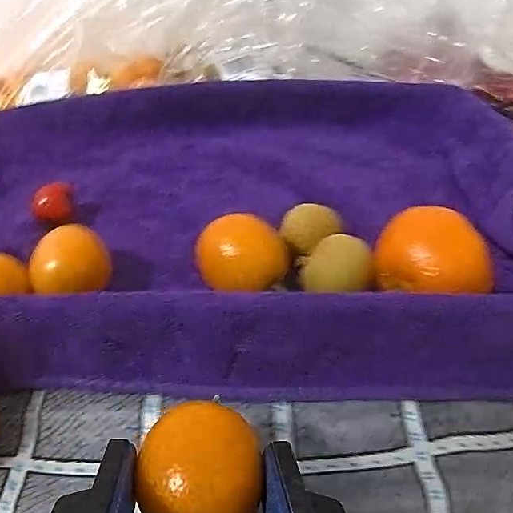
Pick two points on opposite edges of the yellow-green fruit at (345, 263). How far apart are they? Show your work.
Physical size ≈ 2.4 cm
Endpoints: (305, 263), (372, 263)
Size in the image = 372 - 305 = 67 px
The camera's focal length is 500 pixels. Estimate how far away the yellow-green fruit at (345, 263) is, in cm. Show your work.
Depth = focal length · physical size / size in the image = 500 · 2.4 / 67 = 17.9 cm
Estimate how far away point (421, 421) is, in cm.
14.4
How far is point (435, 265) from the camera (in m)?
0.14
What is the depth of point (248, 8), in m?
0.29
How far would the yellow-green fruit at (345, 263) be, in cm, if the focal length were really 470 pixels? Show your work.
Depth = focal length · physical size / size in the image = 470 · 2.4 / 67 = 16.8 cm
